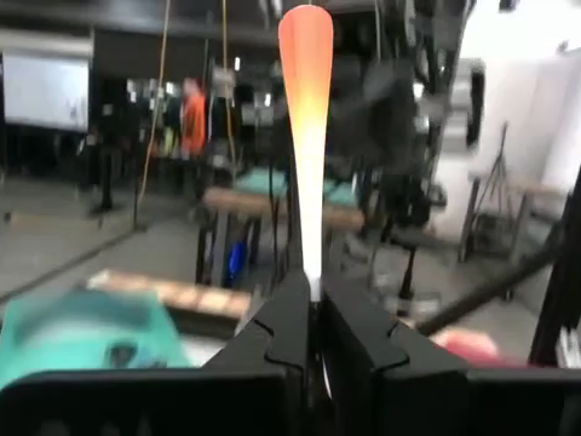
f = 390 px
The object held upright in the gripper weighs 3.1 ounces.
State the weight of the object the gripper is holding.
3.1 ounces
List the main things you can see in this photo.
I can see a black gripper holding a long orange-to-white object, a teal container, a tripod, a large screen, and a person in the background.
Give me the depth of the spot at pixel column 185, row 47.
Its depth is about 435.9 centimeters.
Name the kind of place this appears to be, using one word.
Workshop
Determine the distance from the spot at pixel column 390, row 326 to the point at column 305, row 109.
Approximately 6.8 centimeters.
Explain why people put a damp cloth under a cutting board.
A damp cloth keeps the cutting board from sliding around while you chop.
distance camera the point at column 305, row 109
Somewhere near 11.4 centimeters.
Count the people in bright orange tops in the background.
There is one person in a bright orange top.
